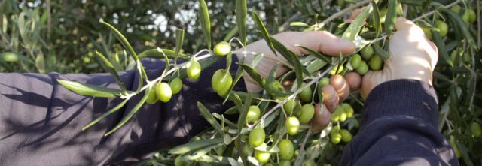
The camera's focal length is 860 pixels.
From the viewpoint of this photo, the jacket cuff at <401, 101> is 0.932 metres away.
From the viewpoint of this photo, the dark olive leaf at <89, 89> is 0.848 metres away.
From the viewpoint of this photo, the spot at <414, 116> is 0.923 metres away.
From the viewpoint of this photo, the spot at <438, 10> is 1.069 metres away.
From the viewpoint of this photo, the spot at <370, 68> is 1.005 metres away.
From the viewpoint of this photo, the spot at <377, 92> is 0.960 metres away.
